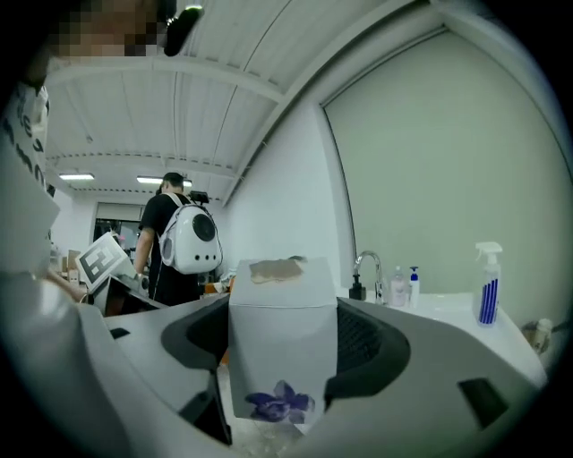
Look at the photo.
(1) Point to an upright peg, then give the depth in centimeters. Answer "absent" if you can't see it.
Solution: absent
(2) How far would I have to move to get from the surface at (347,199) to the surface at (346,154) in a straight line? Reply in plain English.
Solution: Measured in 3D, the distance from the surface at (347,199) to the surface at (346,154) is 38.4 cm.
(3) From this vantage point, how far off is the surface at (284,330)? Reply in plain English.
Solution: The distance between the lens and the surface at (284,330) is 6.7 cm.
